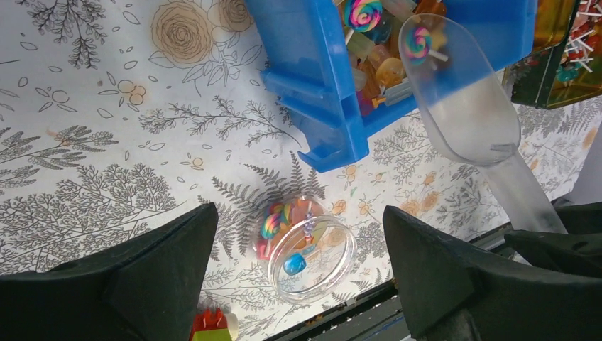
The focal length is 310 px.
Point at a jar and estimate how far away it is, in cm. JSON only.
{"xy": [304, 244], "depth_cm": 27.9}
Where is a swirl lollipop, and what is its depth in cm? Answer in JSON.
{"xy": [419, 40], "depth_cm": 22.2}
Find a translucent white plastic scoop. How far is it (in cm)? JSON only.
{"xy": [465, 106], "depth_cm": 21.3}
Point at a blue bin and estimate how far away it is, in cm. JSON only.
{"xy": [306, 77], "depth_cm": 17.5}
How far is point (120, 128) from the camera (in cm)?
20.8
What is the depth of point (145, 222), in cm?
24.1
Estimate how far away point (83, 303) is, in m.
0.060
